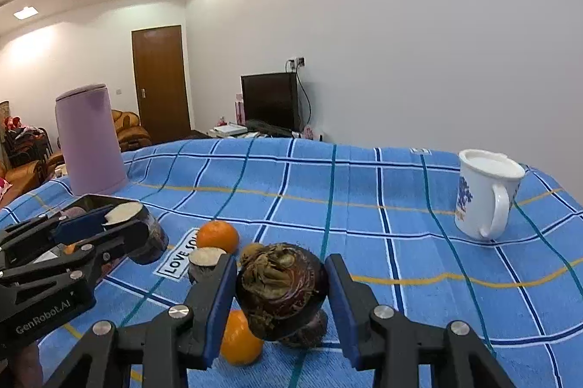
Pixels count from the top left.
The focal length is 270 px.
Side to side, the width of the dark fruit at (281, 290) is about 1.6 in.
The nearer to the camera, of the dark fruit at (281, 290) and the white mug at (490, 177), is the dark fruit.
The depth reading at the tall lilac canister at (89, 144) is 16.5 in.
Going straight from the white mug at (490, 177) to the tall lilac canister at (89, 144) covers 25.5 in.
